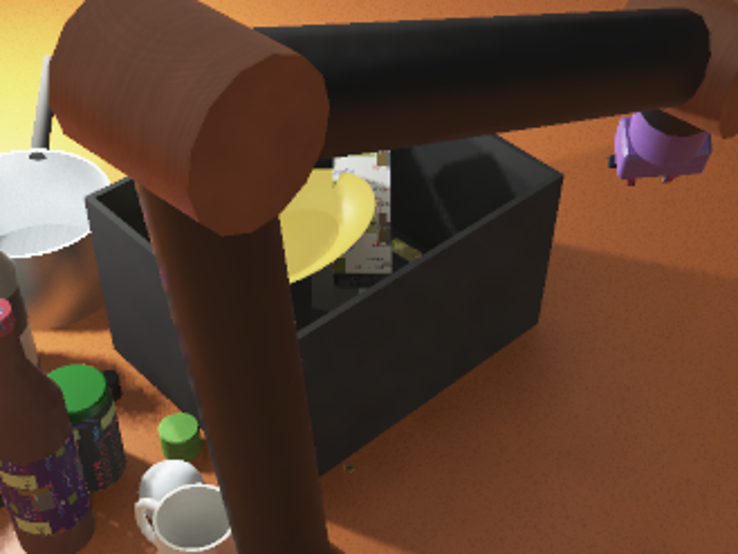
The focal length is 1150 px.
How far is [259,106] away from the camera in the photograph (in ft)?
1.883

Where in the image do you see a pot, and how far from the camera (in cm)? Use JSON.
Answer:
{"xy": [34, 220], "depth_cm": 148.6}

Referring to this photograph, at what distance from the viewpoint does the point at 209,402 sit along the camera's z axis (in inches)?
29.57

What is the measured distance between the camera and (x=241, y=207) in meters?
0.600

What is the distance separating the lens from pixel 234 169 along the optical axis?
22.90 inches

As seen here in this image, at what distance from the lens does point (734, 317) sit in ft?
4.587

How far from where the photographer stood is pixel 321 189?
1.251 m

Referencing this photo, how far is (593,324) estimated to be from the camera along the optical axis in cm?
138.4

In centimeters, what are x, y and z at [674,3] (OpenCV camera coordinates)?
(23.8, -21.3, 91.7)

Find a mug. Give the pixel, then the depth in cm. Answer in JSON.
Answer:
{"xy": [189, 528], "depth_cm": 110.2}

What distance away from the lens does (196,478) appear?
112.9 cm

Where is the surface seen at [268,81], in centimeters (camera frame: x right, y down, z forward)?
(-4.9, -9.4, 57.0)
